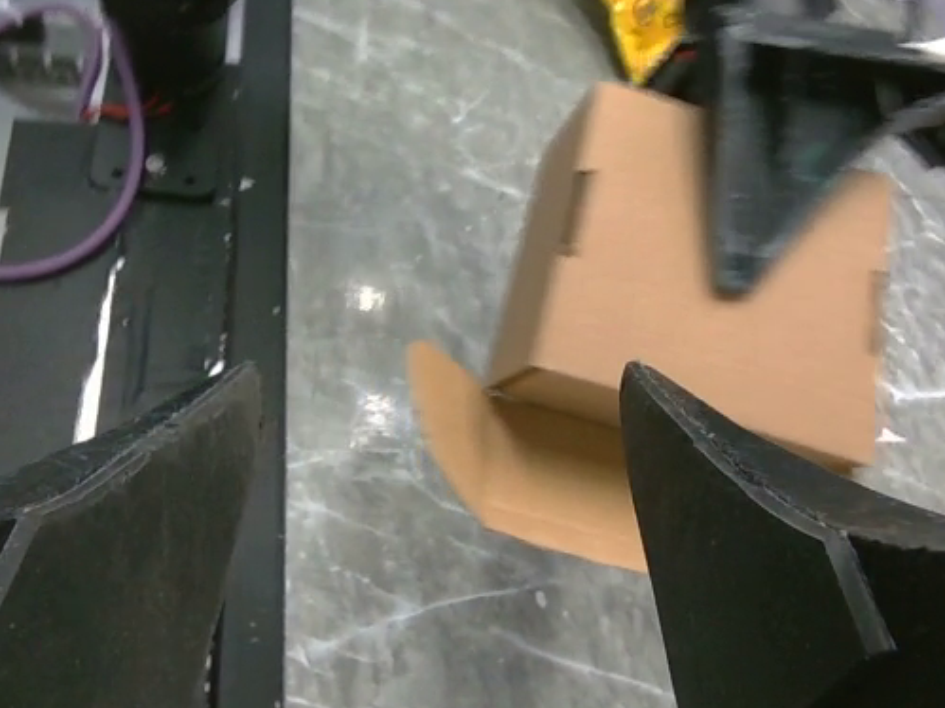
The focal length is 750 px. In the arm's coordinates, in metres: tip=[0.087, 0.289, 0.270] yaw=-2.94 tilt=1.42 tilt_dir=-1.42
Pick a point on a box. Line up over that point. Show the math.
Box: pixel (608, 284)
Going straight down, the gripper lands at: (312, 587)
Offset right in the image ≈ 0.060 m
Offset up in the image ≈ 0.055 m
Image right, in the arm's axes = (cos(yaw), sin(yaw)) = (cos(-2.94), sin(-2.94)) = (-0.980, -0.200)
Image up, in the arm's axes = (-sin(yaw), cos(yaw)) = (0.200, -0.980)
Move = offset right × image right + offset up × image up = 0.060 × (-0.980, -0.200) + 0.055 × (0.200, -0.980) = (-0.048, -0.066) m
Goal = tip + move = (0.087, 0.289) + (-0.048, -0.066) = (0.039, 0.223) m
Length of the move = √((-0.048)² + (-0.066)²) = 0.082 m
Lined up to begin with (within 0.02 m)? 0.082 ≥ 0.02, so no
